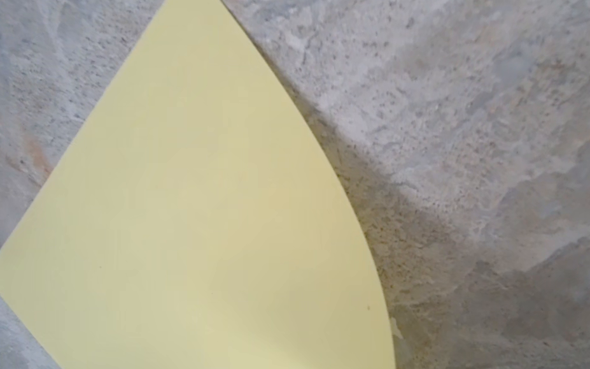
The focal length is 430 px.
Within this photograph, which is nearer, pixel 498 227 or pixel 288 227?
pixel 498 227

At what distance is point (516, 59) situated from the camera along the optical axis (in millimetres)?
96

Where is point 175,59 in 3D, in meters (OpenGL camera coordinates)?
(-0.033, 0.034, -0.139)

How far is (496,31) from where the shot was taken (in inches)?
3.83

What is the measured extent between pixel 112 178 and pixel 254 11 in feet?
0.234

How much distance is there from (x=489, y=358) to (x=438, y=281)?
26 mm

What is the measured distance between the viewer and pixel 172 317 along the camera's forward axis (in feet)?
0.521

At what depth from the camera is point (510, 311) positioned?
107 millimetres

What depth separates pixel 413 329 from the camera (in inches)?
4.77

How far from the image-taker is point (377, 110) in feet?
0.377

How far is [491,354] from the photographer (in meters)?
0.112

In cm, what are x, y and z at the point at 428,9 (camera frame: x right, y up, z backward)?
(3.4, 4.0, -10.4)

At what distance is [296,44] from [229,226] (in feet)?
0.181

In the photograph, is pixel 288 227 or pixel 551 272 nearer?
pixel 551 272

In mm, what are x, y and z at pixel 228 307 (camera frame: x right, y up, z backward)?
(-20, -38, -147)

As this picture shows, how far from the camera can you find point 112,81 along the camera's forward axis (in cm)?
15.2

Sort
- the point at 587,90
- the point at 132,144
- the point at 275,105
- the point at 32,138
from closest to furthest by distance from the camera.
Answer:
the point at 587,90 → the point at 275,105 → the point at 132,144 → the point at 32,138

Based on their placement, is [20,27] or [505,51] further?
[20,27]

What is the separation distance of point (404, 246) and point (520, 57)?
56 millimetres

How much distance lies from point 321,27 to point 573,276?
3.58 inches

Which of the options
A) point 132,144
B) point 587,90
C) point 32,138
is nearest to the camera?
point 587,90

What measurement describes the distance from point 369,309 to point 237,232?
1.82 inches

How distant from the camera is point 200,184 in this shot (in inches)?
5.59
